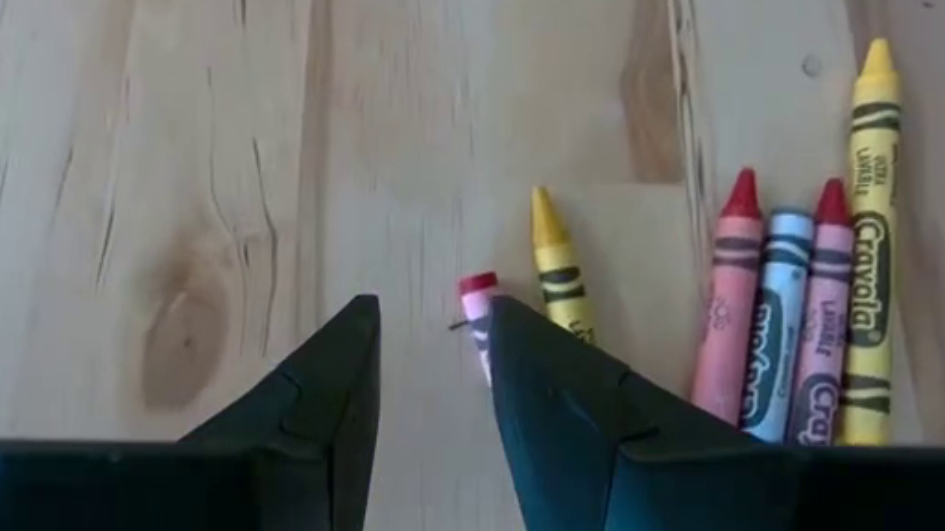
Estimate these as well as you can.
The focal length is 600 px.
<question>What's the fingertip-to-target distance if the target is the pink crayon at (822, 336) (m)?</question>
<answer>0.080 meters</answer>
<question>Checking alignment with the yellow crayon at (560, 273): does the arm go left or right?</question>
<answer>Right</answer>
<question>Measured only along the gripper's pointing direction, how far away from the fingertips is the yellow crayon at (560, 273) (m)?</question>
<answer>0.018 meters</answer>
